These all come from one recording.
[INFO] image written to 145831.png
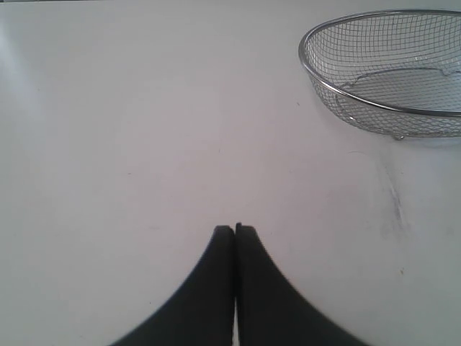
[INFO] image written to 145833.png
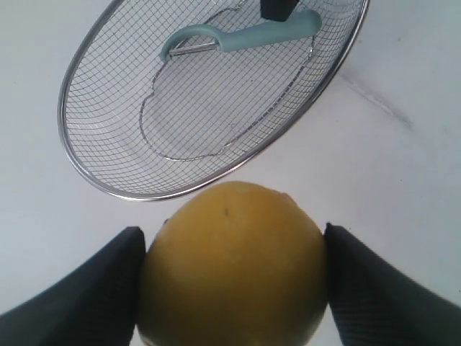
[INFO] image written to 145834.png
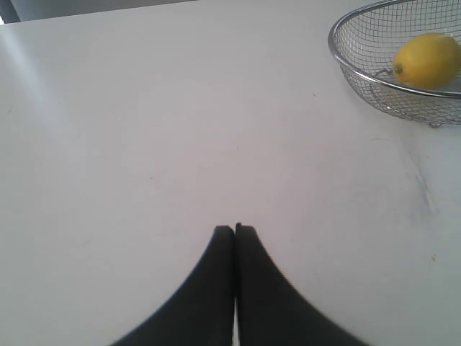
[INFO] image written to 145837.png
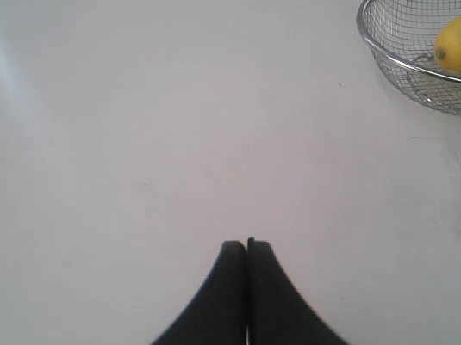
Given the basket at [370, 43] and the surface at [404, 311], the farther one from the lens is the basket at [370, 43].
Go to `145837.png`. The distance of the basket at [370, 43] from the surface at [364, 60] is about 10.2cm.
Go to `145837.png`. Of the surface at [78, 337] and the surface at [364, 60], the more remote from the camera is the surface at [364, 60].
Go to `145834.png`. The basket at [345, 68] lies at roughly 33.3cm from the camera.
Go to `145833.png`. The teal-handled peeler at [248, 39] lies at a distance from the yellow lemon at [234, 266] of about 30.5cm.
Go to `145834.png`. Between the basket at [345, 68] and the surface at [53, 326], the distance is 31.1cm.
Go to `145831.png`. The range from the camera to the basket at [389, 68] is 44.7cm.
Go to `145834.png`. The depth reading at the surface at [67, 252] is 27.3cm.
